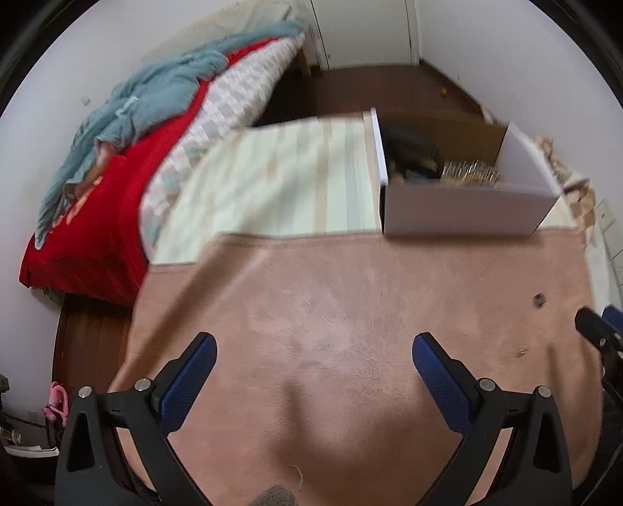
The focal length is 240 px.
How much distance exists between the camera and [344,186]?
0.261 m

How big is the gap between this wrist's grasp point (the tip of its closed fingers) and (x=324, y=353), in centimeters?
6.5

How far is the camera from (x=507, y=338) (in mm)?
149

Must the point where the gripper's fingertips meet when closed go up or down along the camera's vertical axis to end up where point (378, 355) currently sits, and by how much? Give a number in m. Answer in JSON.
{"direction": "down", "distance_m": 0.037}

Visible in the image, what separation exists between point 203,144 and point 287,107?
3.999 feet

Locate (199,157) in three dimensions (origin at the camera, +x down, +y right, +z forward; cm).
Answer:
(-19.8, -21.2, 37.5)

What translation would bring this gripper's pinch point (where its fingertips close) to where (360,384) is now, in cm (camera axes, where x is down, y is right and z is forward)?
(5.8, 3.7, 3.5)

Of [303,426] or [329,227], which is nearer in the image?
[303,426]

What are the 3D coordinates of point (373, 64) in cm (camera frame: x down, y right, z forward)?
(-183.8, 55.6, 156.2)

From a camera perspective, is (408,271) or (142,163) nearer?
(408,271)

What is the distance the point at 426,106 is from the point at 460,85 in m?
0.410

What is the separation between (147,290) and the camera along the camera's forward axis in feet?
0.829

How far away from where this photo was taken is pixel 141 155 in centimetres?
35.8

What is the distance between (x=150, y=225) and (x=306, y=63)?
6.902 feet

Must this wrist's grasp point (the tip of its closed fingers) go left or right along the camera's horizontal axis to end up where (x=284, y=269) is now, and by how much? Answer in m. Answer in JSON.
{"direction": "left", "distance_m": 0.028}

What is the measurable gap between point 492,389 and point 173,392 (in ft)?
0.371

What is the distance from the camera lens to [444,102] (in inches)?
42.18

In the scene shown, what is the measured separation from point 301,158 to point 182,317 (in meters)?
0.236

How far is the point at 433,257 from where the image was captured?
201 millimetres

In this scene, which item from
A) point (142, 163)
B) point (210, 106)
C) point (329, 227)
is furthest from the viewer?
point (210, 106)

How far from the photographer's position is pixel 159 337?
0.202 metres

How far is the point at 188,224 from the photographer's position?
286 millimetres

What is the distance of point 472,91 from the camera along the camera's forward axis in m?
0.925

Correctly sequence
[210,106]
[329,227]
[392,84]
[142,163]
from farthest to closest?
[392,84]
[210,106]
[142,163]
[329,227]

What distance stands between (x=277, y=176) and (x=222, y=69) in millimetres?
757

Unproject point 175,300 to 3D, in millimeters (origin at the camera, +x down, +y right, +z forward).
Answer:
(36, -139, 209)
